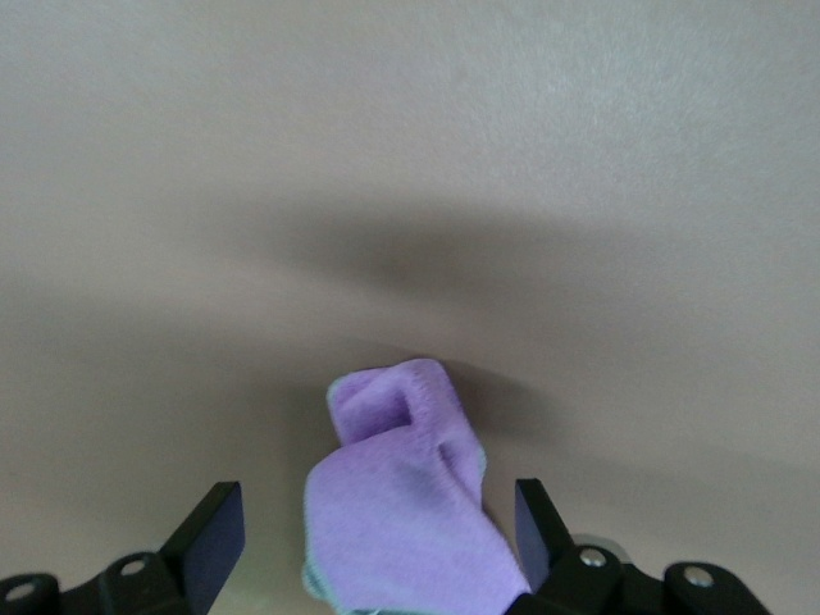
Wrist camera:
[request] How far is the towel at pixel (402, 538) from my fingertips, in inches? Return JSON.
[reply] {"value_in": 3.3}
